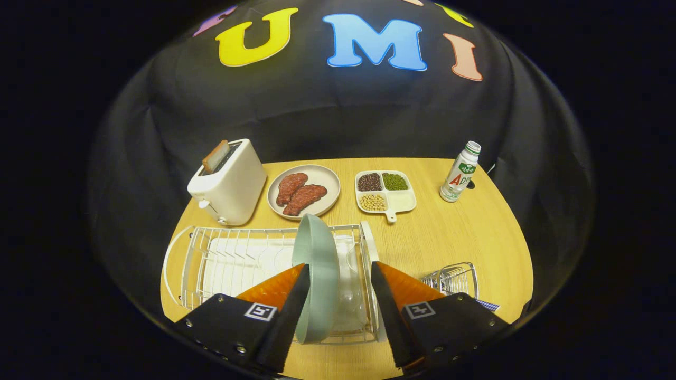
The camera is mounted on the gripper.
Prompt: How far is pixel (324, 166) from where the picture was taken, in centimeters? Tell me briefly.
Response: In camera coordinates, pixel (324, 166) has a depth of 56.8 centimeters.

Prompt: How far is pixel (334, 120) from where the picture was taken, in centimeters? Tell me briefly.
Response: In camera coordinates, pixel (334, 120) has a depth of 55.6 centimeters.

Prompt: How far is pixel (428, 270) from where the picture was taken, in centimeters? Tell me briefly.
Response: In camera coordinates, pixel (428, 270) has a depth of 29.6 centimeters.

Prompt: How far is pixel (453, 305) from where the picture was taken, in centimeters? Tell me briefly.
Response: In camera coordinates, pixel (453, 305) has a depth of 5.6 centimeters.

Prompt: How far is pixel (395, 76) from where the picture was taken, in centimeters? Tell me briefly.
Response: In camera coordinates, pixel (395, 76) has a depth of 42.0 centimeters.

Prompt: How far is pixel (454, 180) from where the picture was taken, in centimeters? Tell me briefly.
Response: In camera coordinates, pixel (454, 180) has a depth of 37.0 centimeters.

